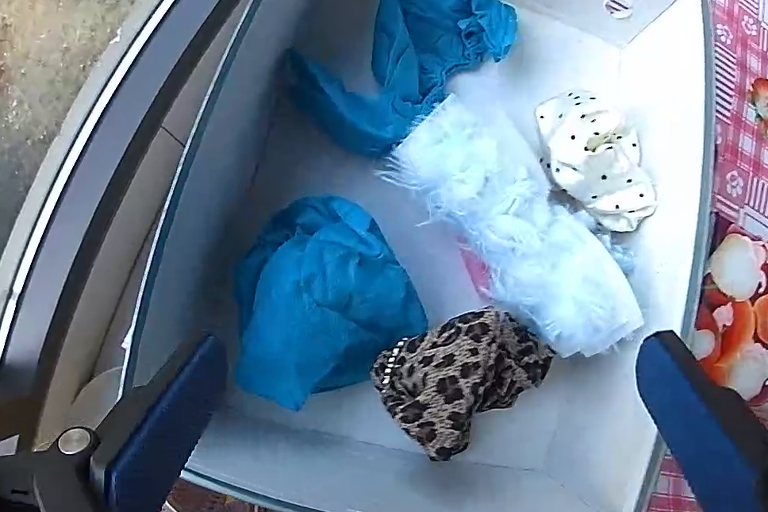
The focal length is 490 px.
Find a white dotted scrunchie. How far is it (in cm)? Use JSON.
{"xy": [602, 155], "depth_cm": 21.3}
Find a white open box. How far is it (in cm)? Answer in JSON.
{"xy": [670, 100], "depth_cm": 22.9}
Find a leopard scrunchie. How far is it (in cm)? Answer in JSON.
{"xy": [459, 378], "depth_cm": 18.1}
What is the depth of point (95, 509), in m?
0.05
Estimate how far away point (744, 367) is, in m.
0.21
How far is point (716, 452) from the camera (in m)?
0.06
